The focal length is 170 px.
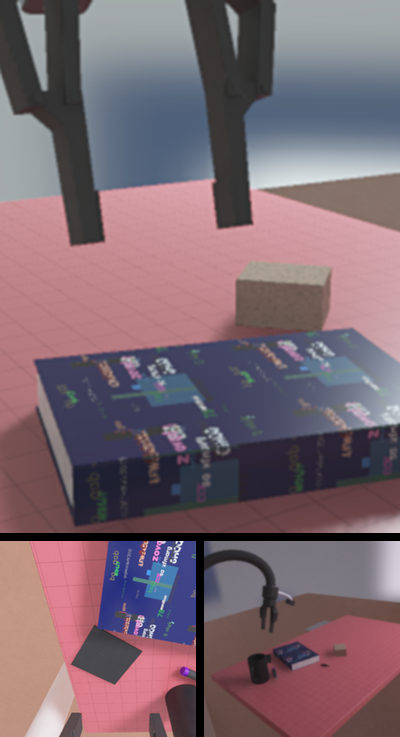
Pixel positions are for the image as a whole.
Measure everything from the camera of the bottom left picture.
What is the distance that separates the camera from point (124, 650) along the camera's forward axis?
0.925 feet

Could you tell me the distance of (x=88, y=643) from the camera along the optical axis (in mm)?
285

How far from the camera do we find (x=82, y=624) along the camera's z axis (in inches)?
10.74

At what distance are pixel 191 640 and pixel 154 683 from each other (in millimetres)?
128

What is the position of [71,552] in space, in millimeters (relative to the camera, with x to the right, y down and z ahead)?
(-33, -110, 223)

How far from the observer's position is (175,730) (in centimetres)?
25.9

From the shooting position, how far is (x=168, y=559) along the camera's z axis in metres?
0.178

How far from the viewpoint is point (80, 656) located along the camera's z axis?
11.86 inches

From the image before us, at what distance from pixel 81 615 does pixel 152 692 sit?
20.6 centimetres

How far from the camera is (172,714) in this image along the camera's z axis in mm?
277

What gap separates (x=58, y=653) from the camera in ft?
4.914

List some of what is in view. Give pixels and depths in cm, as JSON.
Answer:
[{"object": "book", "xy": [193, 589], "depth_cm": 18.8}, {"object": "tile", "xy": [105, 655], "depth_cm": 29.3}, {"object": "mug", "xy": [190, 713], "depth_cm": 25.2}]

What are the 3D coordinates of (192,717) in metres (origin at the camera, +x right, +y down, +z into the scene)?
(0.147, 0.125, 0.246)
